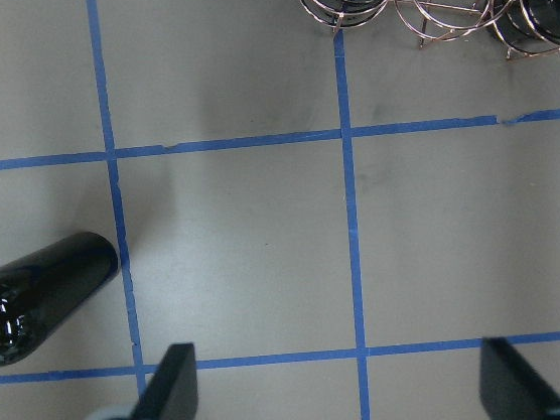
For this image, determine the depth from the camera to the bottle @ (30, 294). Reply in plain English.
About 13.7 in from the camera.
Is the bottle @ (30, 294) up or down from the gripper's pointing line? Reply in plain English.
Move down.
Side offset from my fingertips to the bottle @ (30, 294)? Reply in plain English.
Estimate: 8.5 in to the left.
